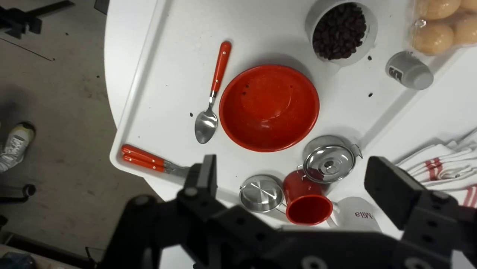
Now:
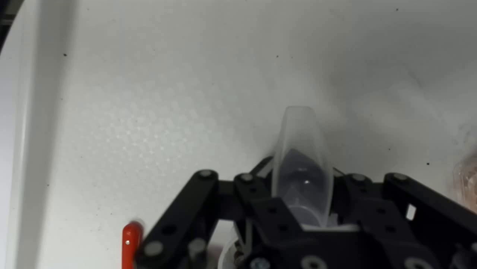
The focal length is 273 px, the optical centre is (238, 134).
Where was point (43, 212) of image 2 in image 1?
[157, 34]
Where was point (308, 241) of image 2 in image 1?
on the gripper
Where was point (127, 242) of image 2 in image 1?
[224, 52]
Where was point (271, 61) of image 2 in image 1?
out of view
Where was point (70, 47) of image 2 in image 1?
out of view
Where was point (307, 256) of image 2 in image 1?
on the gripper
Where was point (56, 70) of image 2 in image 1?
out of view
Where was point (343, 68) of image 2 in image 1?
out of view
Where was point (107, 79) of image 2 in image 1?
out of view
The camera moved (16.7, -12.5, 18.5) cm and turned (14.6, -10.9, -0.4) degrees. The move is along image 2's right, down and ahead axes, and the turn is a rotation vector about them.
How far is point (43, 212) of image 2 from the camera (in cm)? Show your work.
In image 1: (157, 34)
Lens distortion: small
Without the rotation = (157, 34) rotated by (-14.6, 10.9, 0.4) degrees = (215, 110)
Shift in x = 215 - 43 = 172 px
Pixels from centre = 215 - 238 = -23 px
Depth = (focal length * move right - pixels from centre * move ahead) / shift = (273 * 16.7 - (-23) * 18.5) / 172 = (4559.1 - (-425.5)) / 172 = 4984.6 / 172 = 29.0 cm
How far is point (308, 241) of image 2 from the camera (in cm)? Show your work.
In image 1: it moves with the camera, so can't triangulate
Estimated depth ≈ 8.2 cm
